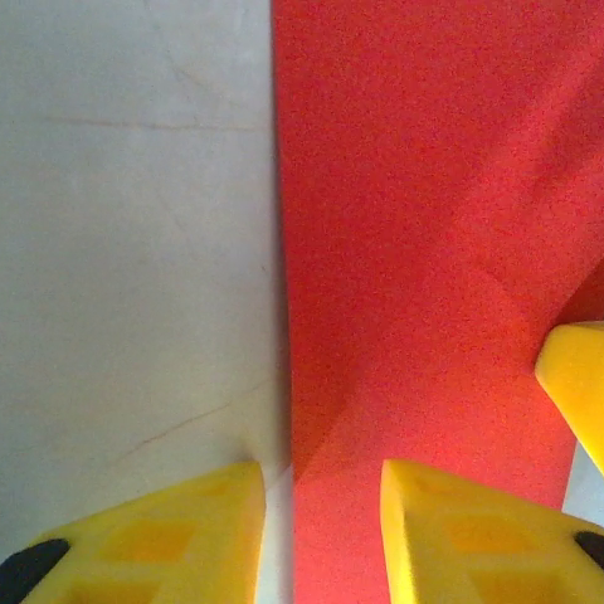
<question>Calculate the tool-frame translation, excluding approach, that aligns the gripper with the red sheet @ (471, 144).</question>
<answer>1.1 inches to the right, then 2.3 inches up</answer>
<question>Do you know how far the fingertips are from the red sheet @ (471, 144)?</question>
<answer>2.7 inches</answer>
